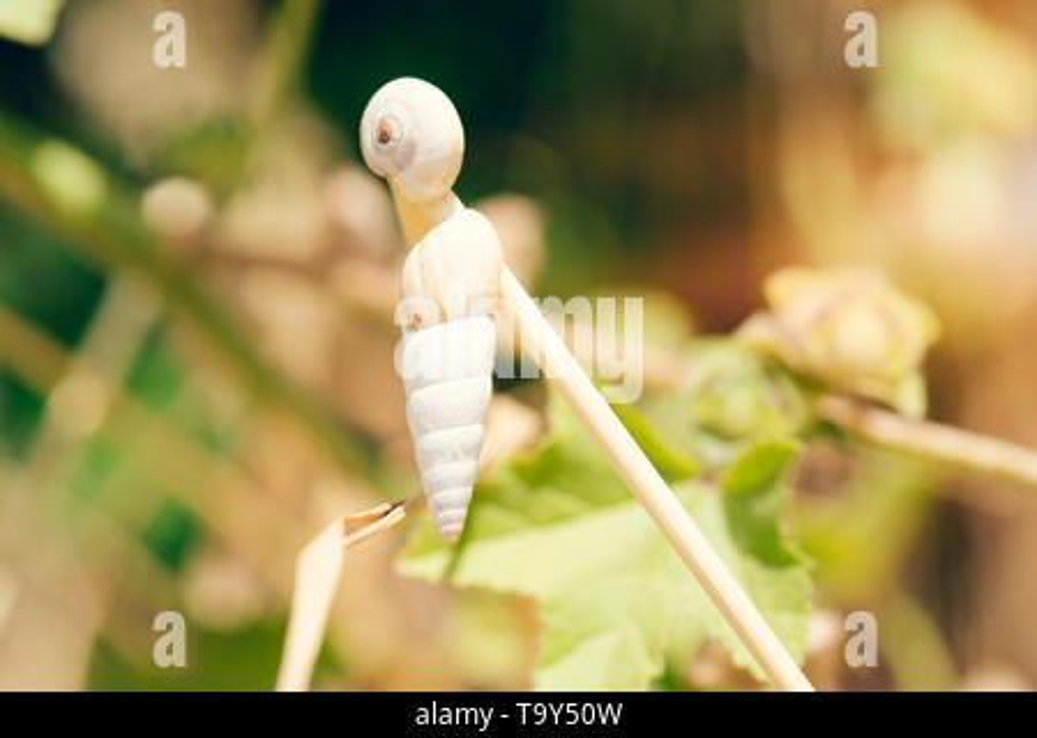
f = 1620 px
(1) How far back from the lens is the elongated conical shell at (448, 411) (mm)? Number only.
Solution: 91
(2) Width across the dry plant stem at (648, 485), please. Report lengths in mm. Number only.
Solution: 2
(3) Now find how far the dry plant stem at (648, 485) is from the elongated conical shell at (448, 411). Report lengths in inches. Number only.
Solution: 0.5
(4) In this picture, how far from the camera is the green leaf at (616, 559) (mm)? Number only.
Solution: 117
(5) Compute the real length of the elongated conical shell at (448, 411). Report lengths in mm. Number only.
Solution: 12
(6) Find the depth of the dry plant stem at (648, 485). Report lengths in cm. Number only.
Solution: 9.3
